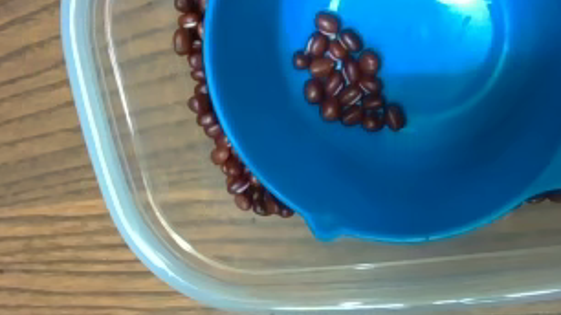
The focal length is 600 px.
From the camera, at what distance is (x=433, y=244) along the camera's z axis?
15.1 centimetres

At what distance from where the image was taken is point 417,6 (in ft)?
0.539

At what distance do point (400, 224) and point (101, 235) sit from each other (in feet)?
0.504

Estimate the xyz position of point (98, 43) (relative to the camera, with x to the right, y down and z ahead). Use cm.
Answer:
(-4.6, -2.9, 15.5)

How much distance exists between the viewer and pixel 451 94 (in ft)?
0.545

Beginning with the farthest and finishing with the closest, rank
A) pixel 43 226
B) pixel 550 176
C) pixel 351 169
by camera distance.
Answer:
pixel 43 226
pixel 351 169
pixel 550 176

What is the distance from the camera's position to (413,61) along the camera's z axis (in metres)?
0.170

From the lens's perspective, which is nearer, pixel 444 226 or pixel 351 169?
pixel 444 226

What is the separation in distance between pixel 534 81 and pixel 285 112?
6.7cm

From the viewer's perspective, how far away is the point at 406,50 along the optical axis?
17.0 cm

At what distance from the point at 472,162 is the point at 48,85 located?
0.174 meters

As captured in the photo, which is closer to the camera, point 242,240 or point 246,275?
point 246,275

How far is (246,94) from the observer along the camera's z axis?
0.158m

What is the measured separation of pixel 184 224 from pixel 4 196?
0.086 metres

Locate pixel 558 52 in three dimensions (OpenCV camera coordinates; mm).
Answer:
(60, -23, 126)

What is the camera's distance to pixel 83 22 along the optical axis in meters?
0.151

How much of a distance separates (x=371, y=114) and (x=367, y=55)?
1.7cm

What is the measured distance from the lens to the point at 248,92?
0.159 metres

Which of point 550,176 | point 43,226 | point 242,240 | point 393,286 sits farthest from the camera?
point 43,226

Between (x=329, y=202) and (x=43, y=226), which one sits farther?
(x=43, y=226)

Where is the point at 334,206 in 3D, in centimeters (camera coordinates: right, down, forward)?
(1.4, 1.3, 15.4)

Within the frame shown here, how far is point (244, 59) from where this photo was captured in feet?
0.521

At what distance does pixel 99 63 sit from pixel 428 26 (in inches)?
3.50
